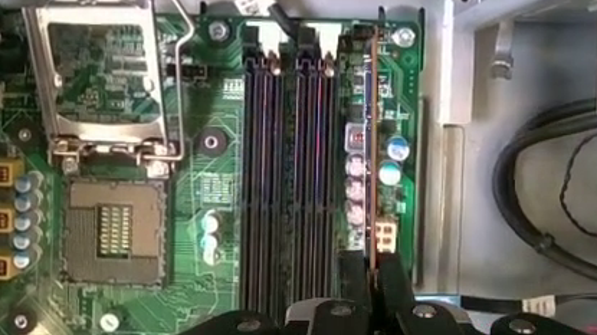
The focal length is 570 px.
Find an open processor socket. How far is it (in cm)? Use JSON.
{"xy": [117, 233], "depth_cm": 22.3}
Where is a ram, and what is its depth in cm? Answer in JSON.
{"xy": [373, 132], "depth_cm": 21.6}
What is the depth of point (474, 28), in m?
0.206
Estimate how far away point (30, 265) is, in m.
0.224
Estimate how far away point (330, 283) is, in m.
0.218
